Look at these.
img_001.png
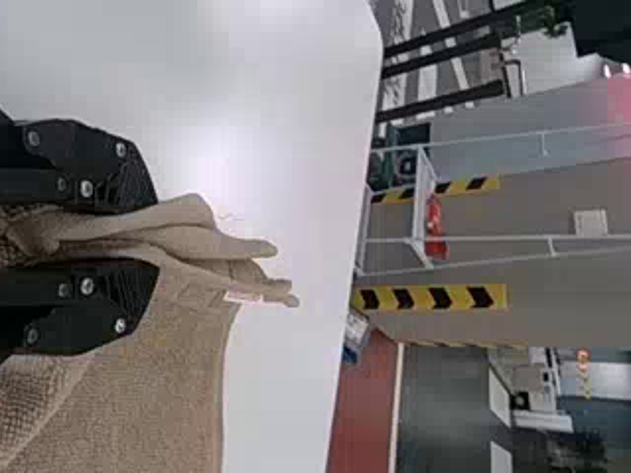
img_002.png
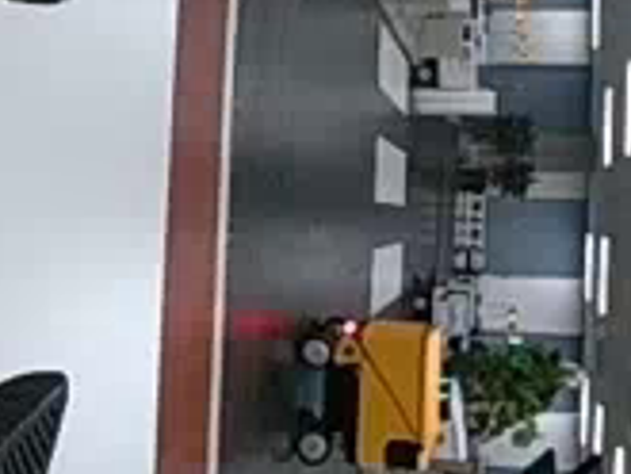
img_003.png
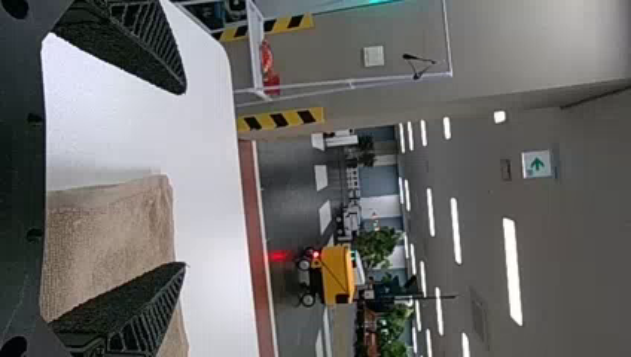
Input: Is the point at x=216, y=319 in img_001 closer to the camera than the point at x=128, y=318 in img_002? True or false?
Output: true
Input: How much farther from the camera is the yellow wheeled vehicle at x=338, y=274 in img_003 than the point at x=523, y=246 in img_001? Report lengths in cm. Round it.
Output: 228 centimetres
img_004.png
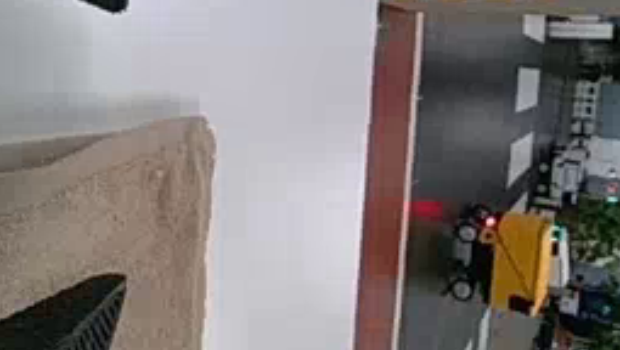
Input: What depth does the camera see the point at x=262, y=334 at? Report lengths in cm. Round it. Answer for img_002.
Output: 397 centimetres
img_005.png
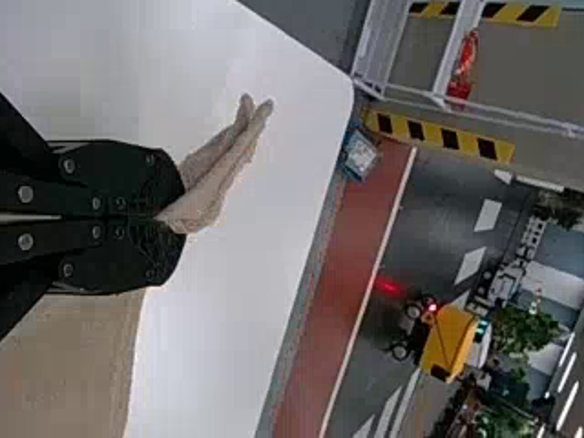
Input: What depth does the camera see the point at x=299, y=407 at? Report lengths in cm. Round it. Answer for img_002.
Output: 469 centimetres
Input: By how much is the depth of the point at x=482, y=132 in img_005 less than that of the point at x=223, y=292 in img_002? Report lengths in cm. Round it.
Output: 160 centimetres
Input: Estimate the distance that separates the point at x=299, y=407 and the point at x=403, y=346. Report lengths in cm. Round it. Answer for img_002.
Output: 74 centimetres
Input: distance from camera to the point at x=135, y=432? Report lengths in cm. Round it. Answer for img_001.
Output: 25 centimetres
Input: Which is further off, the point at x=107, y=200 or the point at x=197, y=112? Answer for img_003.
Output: the point at x=197, y=112
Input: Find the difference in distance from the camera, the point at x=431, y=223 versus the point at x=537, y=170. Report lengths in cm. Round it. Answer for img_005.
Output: 235 centimetres
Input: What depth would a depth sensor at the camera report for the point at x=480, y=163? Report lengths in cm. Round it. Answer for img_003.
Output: 466 centimetres
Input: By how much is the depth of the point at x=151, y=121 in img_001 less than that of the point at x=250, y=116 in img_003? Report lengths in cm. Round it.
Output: 189 centimetres
